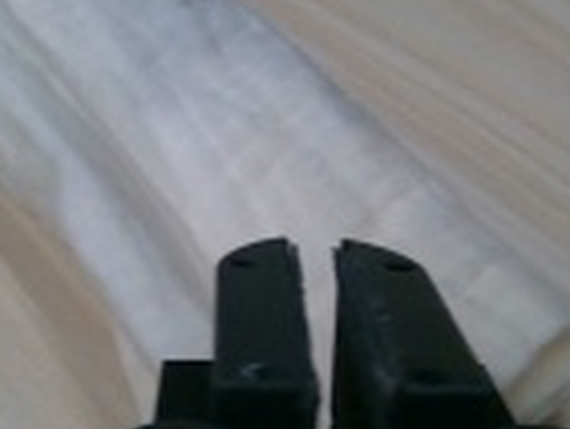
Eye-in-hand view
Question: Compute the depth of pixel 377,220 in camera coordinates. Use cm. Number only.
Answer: 16.6

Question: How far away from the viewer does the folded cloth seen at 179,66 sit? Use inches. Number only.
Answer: 7.6

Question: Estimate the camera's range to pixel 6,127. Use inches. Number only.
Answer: 7.3

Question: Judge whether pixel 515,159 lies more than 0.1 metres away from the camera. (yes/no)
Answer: Yes

